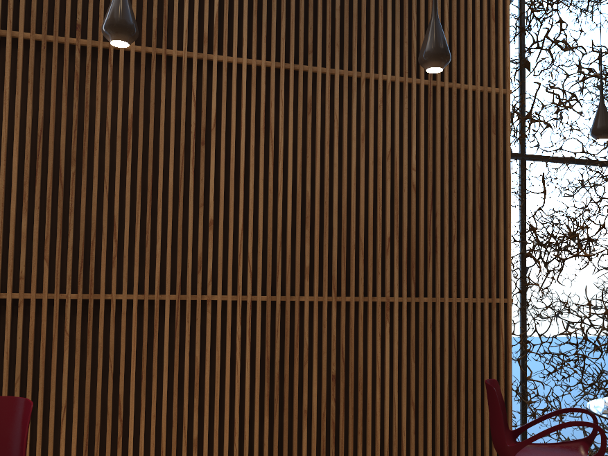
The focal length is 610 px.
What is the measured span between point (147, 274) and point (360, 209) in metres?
1.81

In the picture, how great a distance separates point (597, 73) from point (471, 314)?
109 inches

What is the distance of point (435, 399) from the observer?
5216 millimetres

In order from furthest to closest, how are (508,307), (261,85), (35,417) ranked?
1. (508,307)
2. (261,85)
3. (35,417)

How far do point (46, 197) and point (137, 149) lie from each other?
75 centimetres

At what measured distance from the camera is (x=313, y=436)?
489cm

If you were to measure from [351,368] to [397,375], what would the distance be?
16.3 inches

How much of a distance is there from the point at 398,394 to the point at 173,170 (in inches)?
104

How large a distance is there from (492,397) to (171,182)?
9.89ft

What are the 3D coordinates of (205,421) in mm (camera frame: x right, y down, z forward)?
(-757, 1490, 4691)

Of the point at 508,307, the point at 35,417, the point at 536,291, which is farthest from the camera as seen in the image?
the point at 536,291

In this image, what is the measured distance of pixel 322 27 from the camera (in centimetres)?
530

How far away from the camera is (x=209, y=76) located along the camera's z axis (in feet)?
16.4

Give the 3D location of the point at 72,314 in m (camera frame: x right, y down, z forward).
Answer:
(-1.72, 0.65, 4.58)

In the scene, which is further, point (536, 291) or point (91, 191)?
point (536, 291)

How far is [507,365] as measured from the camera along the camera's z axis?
545 cm

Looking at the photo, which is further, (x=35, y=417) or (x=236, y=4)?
(x=236, y=4)

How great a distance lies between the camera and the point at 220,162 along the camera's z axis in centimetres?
491

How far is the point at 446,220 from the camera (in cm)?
538

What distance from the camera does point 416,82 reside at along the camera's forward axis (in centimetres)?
543

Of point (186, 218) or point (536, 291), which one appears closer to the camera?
point (186, 218)

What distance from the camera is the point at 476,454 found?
5262 millimetres

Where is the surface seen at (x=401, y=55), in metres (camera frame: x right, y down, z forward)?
(0.86, -1.52, 5.47)
